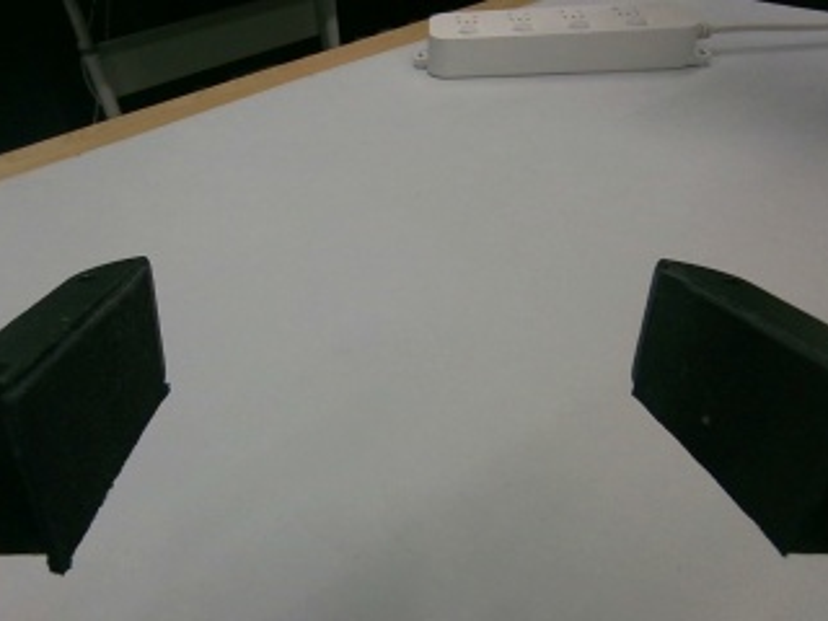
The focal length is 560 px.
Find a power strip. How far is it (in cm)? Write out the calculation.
Pixel: (591, 37)
Endpoints: (430, 45), (704, 34)
Span in the image = √((704 - 430)² + (45 - 34)²) = 274 px
Physical span ≈ 20.7 cm
Depth = focal length × physical span / span in the image = 560 × 20.7 / 274 = 42.3 cm
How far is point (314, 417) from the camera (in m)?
0.223
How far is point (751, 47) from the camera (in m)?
0.461
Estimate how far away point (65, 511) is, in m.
0.073
